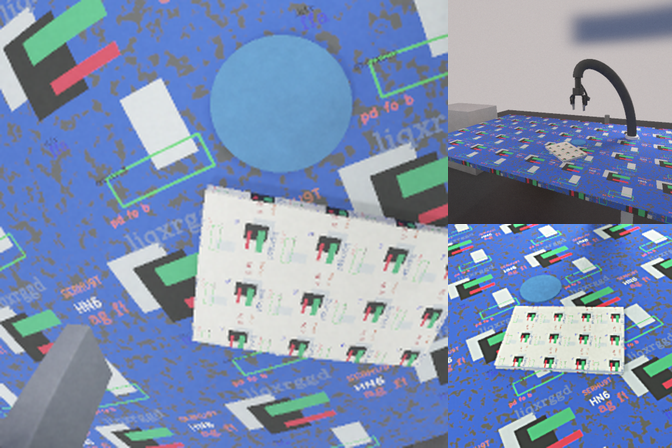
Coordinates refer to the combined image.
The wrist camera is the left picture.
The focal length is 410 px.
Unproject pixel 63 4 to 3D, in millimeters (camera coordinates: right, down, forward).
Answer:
(-126, -156, 260)

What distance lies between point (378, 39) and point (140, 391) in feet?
1.445

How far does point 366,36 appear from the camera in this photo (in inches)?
9.55

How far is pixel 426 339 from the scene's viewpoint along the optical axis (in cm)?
35.5

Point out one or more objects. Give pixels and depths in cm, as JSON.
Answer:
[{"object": "coaster", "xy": [280, 104], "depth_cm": 27.2}, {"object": "book", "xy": [323, 279], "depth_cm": 33.2}]

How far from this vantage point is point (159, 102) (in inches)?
11.32

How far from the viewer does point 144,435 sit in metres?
0.516

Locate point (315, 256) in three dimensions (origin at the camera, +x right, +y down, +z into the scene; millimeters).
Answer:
(73, 27, 322)

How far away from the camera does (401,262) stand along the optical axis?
31.4 cm

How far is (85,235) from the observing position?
355mm

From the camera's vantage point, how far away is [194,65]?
0.889 feet

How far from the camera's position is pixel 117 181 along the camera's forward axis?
32.4 centimetres
